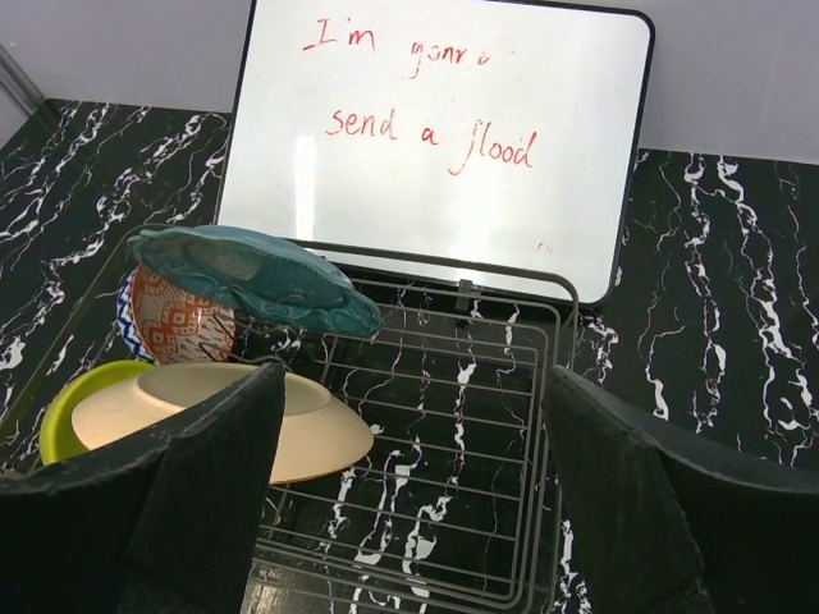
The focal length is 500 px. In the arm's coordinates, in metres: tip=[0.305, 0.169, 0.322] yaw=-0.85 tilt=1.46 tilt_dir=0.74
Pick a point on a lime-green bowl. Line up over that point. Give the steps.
Lime-green bowl: at (60, 444)
Spot straight below the gripper: (452, 544)
Offset right in the image: about -0.266 m
Offset up in the image: about 0.049 m
Image right, in the arm's axes = (cos(yaw), sin(yaw)) = (cos(-0.85), sin(-0.85)) = (0.660, -0.751)
Image up, in the arm's axes = (-sin(yaw), cos(yaw)) = (0.751, 0.660)
Move = offset right * image right + offset up * image up = -0.266 * (0.660, -0.751) + 0.049 * (0.751, 0.660) = (-0.139, 0.232) m
New position = tip + move = (0.305, 0.169) + (-0.139, 0.232) = (0.166, 0.401) m
Length of the move = sqrt((-0.139)^2 + 0.232^2) = 0.270 m
Already lined up (within 0.02 m)? 0.270 >= 0.02, so no
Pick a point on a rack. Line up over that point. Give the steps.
Rack: at (442, 523)
Spot straight below the gripper: (452, 544)
Offset right in the image: about -0.009 m
Offset up in the image: about 0.016 m
Image right, in the arm's axes = (cos(yaw), sin(yaw)) = (cos(-0.85), sin(-0.85)) = (0.660, -0.751)
Image up, in the arm's axes = (-sin(yaw), cos(yaw)) = (0.751, 0.660)
Move = offset right * image right + offset up * image up = -0.009 * (0.660, -0.751) + 0.016 * (0.751, 0.660) = (0.006, 0.017) m
New position = tip + move = (0.305, 0.169) + (0.006, 0.017) = (0.311, 0.186) m
Length of the move = sqrt(0.006^2 + 0.017^2) = 0.018 m
Already lined up (within 0.02 m)? 0.018 < 0.02, so yes
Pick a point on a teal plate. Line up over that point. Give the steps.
Teal plate: at (257, 274)
Spot straight below the gripper: (452, 544)
Offset right in the image: about -0.155 m
Offset up in the image: about 0.202 m
Image right, in the arm's axes = (cos(yaw), sin(yaw)) = (cos(-0.85), sin(-0.85)) = (0.660, -0.751)
Image up, in the arm's axes = (-sin(yaw), cos(yaw)) = (0.751, 0.660)
Move = offset right * image right + offset up * image up = -0.155 * (0.660, -0.751) + 0.202 * (0.751, 0.660) = (0.049, 0.250) m
New position = tip + move = (0.305, 0.169) + (0.049, 0.250) = (0.354, 0.419) m
Length of the move = sqrt(0.049^2 + 0.250^2) = 0.255 m
Already lined up (within 0.02 m)? 0.255 >= 0.02, so no
